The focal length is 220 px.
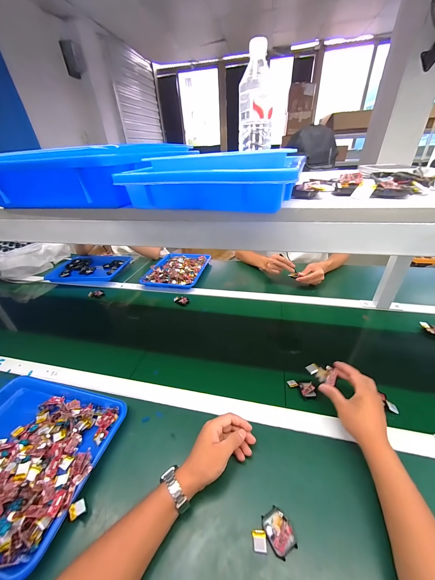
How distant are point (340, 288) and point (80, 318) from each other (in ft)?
5.358

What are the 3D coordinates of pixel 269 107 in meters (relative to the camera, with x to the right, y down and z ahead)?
(0.101, -0.356, 0.423)

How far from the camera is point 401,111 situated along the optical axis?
1.756 metres

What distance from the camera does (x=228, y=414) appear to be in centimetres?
39.6

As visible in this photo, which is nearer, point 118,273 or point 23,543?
point 23,543

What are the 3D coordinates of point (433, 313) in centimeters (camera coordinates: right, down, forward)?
(63.0, 7.0, 63.1)

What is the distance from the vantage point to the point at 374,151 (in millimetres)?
2041

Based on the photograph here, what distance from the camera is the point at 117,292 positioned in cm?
109.7

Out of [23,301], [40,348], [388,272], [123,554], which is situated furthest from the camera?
[40,348]

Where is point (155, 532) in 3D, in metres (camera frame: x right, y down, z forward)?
(-0.084, 0.329, 0.293)

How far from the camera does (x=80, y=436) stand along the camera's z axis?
42.7 centimetres

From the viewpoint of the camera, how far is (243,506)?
0.342 m

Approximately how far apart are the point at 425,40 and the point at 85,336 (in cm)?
319.6

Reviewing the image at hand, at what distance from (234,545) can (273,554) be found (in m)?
0.054

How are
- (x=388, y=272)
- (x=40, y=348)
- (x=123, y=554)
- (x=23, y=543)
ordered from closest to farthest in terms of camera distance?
(x=123, y=554)
(x=23, y=543)
(x=388, y=272)
(x=40, y=348)

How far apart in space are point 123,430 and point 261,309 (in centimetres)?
56.8

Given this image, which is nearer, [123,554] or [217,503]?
[123,554]

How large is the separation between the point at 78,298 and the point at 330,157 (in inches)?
60.28

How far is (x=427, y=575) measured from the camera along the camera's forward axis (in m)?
0.249

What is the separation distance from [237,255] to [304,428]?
0.771 m

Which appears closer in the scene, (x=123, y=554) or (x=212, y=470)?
(x=123, y=554)

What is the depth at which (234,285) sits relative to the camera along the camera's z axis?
965mm

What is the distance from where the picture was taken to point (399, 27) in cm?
161.1
